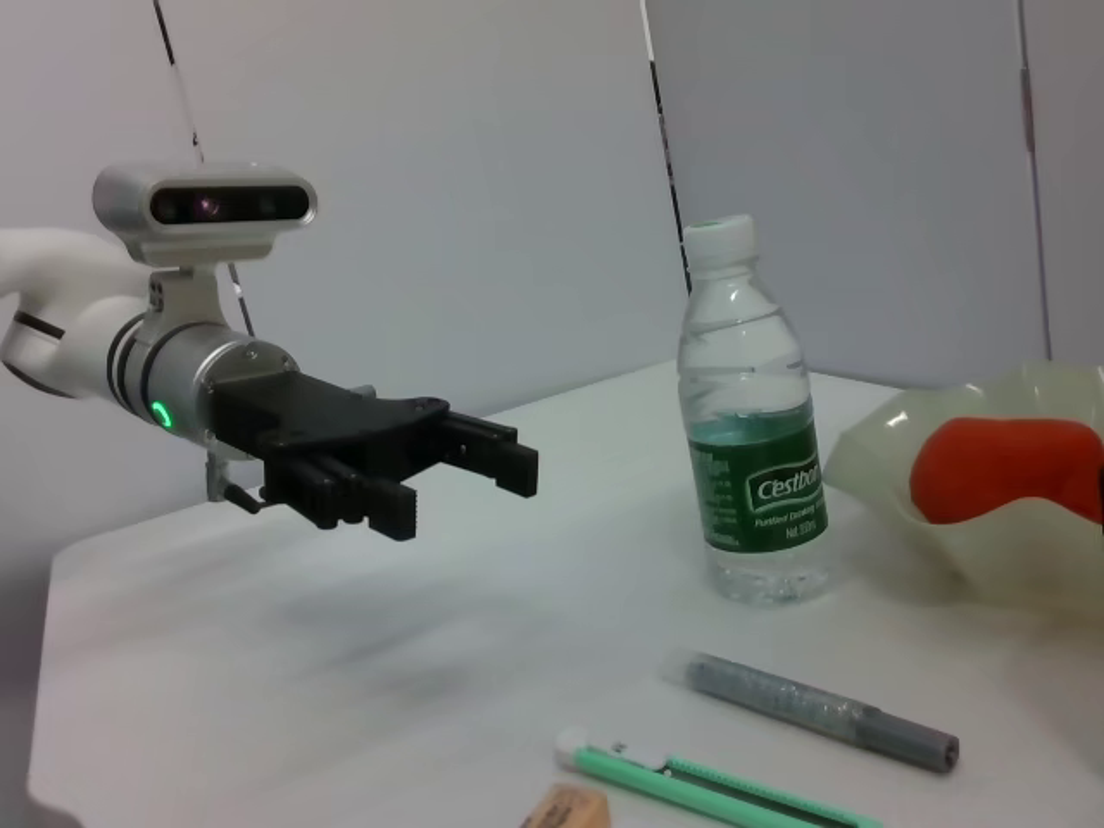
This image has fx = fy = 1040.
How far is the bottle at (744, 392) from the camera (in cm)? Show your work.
True size ≈ 17.7 cm
Opposite edges: (718, 220), (777, 602)
Size in the image = √((777 - 718)² + (602 - 220)²) = 387 px
Distance from the camera = focal length · true size / size in the image = 1040 · 17.7 / 387 = 47.6 cm
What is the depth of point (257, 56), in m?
0.839
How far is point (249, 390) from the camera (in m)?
0.429
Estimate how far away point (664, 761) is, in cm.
38.2
